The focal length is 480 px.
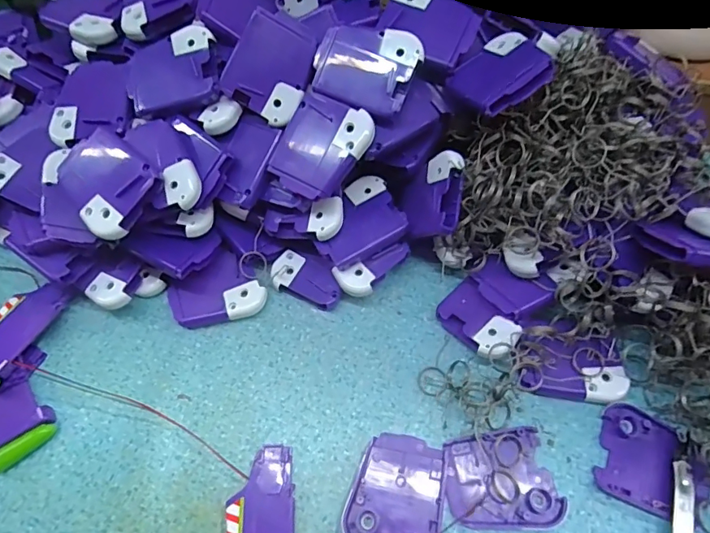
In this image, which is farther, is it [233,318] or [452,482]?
[233,318]

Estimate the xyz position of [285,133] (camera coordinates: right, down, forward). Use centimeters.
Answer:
(-4.4, -8.5, 30.6)

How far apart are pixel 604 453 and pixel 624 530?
40 millimetres

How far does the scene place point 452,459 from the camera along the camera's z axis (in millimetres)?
280

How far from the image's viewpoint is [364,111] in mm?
292

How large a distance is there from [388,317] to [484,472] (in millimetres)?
111

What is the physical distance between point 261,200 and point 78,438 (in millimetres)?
188

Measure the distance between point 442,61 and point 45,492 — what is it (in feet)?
1.16

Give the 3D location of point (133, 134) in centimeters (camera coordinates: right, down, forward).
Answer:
(-14.3, -8.5, 30.9)

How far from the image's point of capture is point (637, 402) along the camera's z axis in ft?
0.96

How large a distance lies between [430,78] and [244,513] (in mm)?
284

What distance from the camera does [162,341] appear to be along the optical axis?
1.065 ft

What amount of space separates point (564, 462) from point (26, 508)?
31.5 centimetres

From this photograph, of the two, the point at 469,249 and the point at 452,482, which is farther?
the point at 469,249

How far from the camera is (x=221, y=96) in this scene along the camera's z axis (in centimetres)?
31.5

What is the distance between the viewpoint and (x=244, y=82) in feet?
1.00

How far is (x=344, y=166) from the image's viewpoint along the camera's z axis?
0.956 feet

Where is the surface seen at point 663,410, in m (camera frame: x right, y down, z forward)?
(0.184, 0.086, 0.285)

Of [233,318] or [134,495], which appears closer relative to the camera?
[134,495]

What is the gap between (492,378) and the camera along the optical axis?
291 millimetres

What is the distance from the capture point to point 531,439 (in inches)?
11.13
